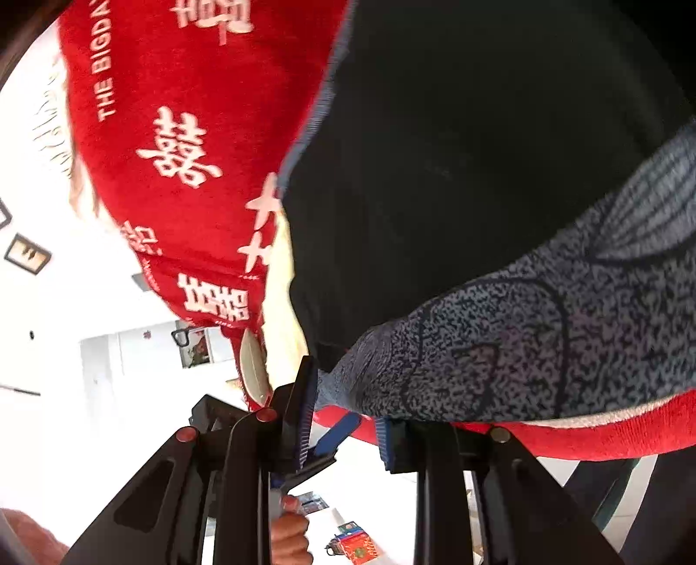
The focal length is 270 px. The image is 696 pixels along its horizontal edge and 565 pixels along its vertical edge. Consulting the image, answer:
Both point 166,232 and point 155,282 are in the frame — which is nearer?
point 166,232

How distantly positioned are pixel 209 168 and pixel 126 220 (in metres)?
0.371

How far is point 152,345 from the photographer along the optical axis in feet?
8.178

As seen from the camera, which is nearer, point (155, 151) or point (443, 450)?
point (443, 450)

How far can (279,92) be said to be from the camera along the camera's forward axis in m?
0.311

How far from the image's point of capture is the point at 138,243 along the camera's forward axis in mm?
669

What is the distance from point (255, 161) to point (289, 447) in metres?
0.496

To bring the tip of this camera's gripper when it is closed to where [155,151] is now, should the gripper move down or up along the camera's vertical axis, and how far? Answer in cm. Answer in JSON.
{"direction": "up", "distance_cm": 33.5}

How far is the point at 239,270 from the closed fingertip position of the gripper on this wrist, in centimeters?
77.6

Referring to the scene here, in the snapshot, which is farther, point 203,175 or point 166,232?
point 166,232

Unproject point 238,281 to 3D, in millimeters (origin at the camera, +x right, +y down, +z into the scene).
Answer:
(-373, -57, 919)

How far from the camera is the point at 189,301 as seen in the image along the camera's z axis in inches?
44.18

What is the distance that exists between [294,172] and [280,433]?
1.131 ft

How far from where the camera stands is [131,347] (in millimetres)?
2352

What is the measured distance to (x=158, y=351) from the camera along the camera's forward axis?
2.502 meters

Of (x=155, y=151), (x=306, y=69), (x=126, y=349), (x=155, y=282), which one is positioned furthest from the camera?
(x=126, y=349)

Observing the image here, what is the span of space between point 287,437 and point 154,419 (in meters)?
3.171

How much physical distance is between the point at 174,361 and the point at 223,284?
7.378 feet

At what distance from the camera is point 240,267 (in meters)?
0.799

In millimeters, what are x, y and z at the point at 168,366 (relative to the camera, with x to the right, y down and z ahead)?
(-1937, 773, 2477)

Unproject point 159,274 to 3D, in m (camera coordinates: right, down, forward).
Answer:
(-0.736, -0.093, 0.906)

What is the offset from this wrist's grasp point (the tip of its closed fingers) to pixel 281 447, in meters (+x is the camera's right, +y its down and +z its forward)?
(-0.020, 0.011, -0.056)

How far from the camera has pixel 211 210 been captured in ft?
1.813

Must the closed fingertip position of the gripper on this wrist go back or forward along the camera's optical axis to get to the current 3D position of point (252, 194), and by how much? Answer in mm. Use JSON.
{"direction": "forward", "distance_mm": 391}

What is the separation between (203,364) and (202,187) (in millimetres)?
2742

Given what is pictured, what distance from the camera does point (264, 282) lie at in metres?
0.880

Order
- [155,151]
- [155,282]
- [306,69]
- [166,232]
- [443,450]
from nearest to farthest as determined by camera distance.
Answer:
1. [443,450]
2. [306,69]
3. [155,151]
4. [166,232]
5. [155,282]
